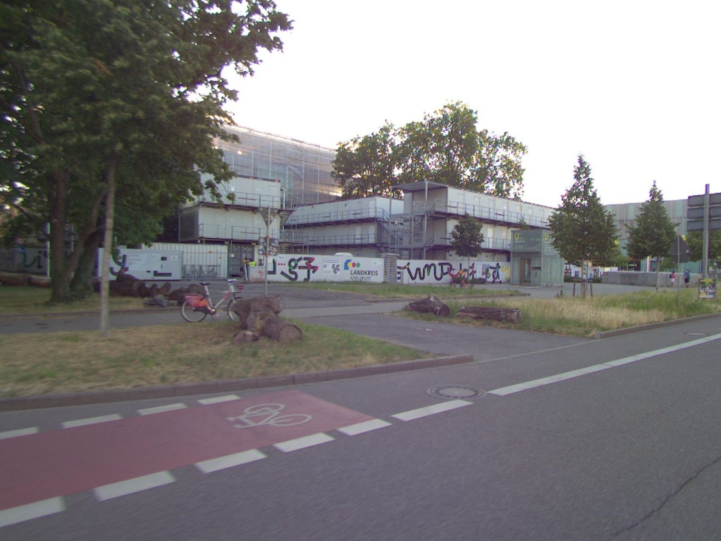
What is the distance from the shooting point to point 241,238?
4145cm

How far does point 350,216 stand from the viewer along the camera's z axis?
58191 millimetres

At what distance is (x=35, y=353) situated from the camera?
7753mm

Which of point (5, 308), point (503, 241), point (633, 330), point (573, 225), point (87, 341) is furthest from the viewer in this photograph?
point (503, 241)

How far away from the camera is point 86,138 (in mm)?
7878

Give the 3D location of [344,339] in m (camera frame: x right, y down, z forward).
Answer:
(-0.30, 1.30, 9.39)

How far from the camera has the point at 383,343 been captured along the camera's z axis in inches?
370

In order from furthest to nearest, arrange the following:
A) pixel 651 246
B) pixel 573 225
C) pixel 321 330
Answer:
pixel 651 246, pixel 573 225, pixel 321 330

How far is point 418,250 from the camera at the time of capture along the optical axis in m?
45.1

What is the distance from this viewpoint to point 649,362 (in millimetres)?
7961

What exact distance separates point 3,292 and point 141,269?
14056mm

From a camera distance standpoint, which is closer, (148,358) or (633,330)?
(148,358)

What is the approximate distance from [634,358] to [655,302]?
32.2 ft

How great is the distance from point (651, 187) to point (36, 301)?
29.7 metres

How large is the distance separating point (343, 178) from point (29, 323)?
6344cm

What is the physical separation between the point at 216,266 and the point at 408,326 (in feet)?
92.2

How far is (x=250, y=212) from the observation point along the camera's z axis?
43.0 metres

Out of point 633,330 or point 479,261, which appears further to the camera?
point 479,261

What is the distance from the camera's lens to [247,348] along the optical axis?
840 centimetres

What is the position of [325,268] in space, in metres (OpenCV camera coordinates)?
(-2.57, -0.11, 35.72)

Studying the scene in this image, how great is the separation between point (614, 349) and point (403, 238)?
3969cm

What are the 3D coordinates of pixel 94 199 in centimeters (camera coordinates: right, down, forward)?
(-763, -197, 1415)

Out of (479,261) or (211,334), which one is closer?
(211,334)
